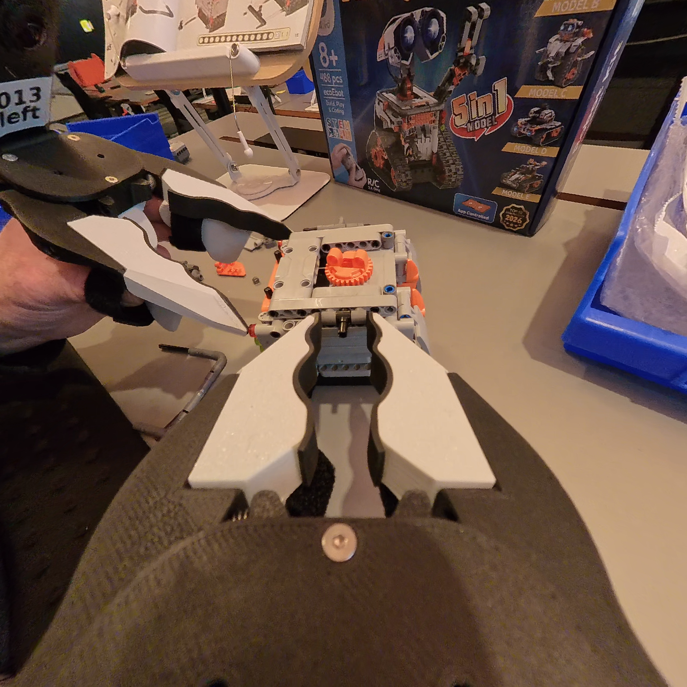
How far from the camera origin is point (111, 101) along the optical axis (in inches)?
138.87

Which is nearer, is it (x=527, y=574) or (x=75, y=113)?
(x=527, y=574)

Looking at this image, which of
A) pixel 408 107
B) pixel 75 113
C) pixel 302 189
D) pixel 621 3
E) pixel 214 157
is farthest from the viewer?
pixel 75 113

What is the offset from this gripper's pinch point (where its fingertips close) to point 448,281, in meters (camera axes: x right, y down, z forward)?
(0.110, -0.051, 0.150)

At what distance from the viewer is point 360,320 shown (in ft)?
0.492

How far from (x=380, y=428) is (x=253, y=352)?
0.741 ft

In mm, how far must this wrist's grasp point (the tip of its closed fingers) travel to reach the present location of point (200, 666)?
130

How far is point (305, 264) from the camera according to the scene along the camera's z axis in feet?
0.584

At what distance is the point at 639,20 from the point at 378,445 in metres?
1.445

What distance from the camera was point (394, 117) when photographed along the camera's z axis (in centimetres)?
33.9

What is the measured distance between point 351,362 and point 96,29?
21.572 feet

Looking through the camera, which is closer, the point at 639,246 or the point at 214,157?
the point at 639,246

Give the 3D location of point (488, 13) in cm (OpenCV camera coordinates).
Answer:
(11.6, -26.5, 23.1)

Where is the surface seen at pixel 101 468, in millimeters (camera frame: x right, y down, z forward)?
(-173, 89, 206)

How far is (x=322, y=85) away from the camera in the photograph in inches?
14.93

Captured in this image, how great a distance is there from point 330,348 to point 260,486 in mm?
113

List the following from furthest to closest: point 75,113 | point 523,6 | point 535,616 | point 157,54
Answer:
point 75,113
point 157,54
point 523,6
point 535,616

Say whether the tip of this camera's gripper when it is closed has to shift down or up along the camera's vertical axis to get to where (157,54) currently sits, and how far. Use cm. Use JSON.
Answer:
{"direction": "up", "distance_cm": 33.0}

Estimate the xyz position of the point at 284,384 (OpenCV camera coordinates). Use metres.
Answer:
(-0.018, 0.013, 0.089)

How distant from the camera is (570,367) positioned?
225mm

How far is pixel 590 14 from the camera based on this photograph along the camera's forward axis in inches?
7.83

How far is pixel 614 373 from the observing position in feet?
0.710

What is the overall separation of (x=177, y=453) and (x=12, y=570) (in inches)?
8.56

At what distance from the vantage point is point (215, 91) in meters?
1.009

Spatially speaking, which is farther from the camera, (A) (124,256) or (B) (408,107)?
(B) (408,107)

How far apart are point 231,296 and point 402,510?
1.066ft

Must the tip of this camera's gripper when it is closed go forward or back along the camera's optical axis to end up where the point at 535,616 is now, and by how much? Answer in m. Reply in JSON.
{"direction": "back", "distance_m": 0.111}
